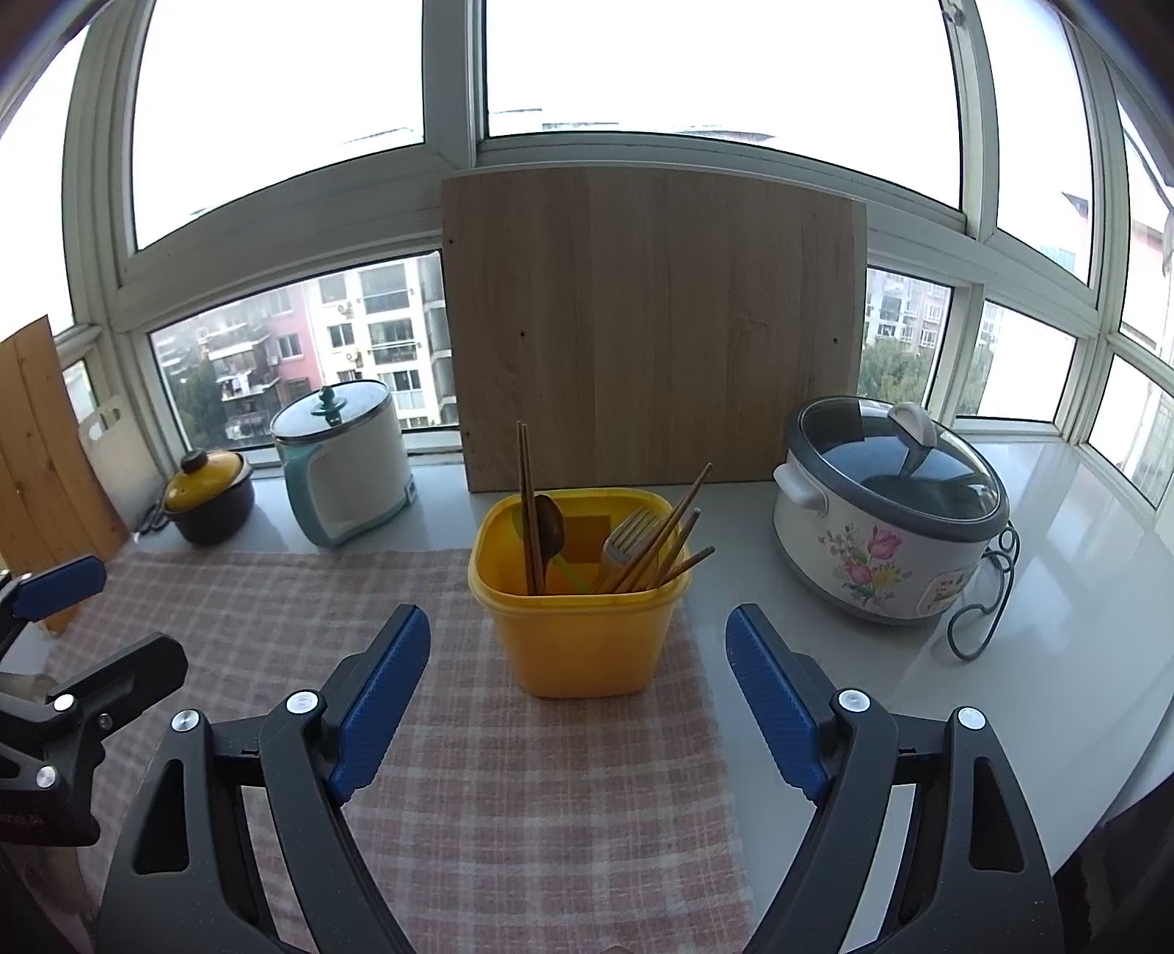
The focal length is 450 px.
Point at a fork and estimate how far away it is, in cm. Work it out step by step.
Location: (625, 541)
Opposite edges: (598, 572), (651, 512)
Size in pixels = sqrt((651 - 598)**2 + (572 - 512)**2) = 80 px
Actual size ~ 6.2 cm
Distance = focal length * actual size / size in pixels = 450 * 6.2 / 80 = 34.9 cm
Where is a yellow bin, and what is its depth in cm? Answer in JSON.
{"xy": [569, 643], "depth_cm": 28.6}
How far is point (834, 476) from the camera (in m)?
0.347
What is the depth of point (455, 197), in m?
0.433
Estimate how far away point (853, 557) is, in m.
0.350
